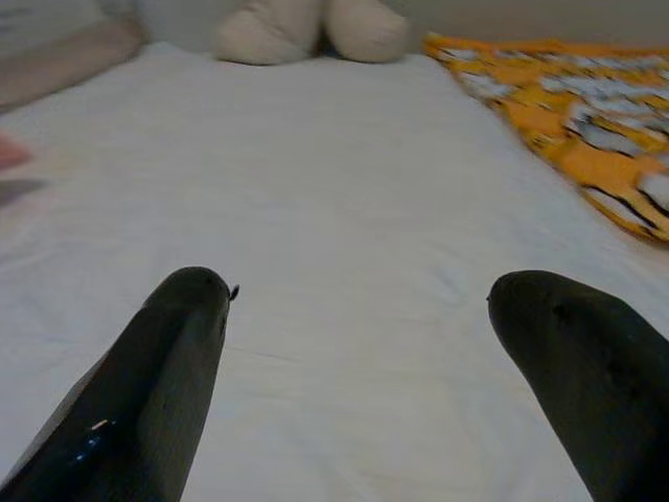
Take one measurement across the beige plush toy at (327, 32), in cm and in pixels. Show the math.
Actual size ~ 46.7 cm
Endpoints: (216, 32), (408, 32)
Size in the image = 408 - 216 = 192 px
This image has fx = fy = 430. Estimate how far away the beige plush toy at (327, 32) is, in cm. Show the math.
Distance = focal length * actual size / size in the image = 430 * 46.7 / 192 = 104.6 cm
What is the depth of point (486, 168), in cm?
55.2
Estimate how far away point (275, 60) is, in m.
1.02
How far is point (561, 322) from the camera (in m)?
0.08
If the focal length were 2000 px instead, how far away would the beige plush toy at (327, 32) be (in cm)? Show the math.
Distance = focal length * actual size / size in the image = 2000 * 46.7 / 192 = 486.5 cm
